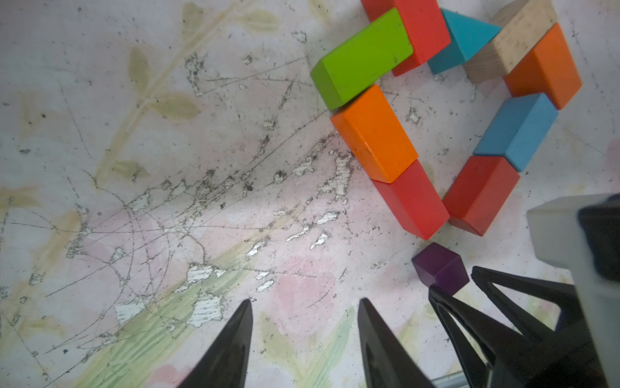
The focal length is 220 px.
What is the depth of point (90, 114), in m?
0.135
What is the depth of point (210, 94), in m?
0.149
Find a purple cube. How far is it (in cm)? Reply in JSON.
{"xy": [440, 268], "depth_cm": 18.9}
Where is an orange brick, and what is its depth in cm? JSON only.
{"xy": [369, 127], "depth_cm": 14.8}
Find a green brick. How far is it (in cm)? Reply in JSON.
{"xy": [349, 69], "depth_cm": 13.9}
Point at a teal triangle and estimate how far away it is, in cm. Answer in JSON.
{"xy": [472, 33], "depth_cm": 15.4}
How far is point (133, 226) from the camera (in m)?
0.150
